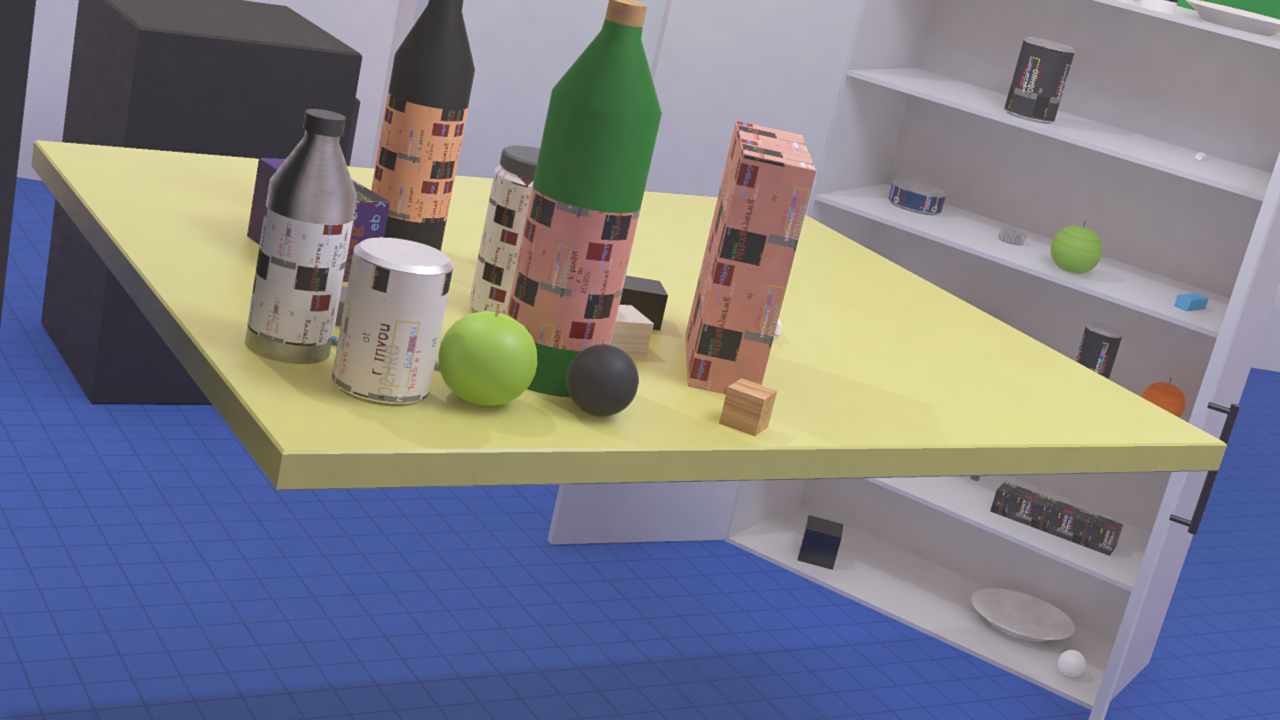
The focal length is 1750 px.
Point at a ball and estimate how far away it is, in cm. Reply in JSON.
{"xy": [602, 380], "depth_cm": 134.6}
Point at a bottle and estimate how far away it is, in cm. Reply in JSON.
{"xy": [303, 248], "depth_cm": 131.2}
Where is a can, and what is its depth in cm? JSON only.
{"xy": [392, 321], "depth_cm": 127.5}
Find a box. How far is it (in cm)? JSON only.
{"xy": [748, 257], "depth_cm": 146.0}
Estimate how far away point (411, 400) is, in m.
1.31
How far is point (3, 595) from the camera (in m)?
2.18
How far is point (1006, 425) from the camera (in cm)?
158.9
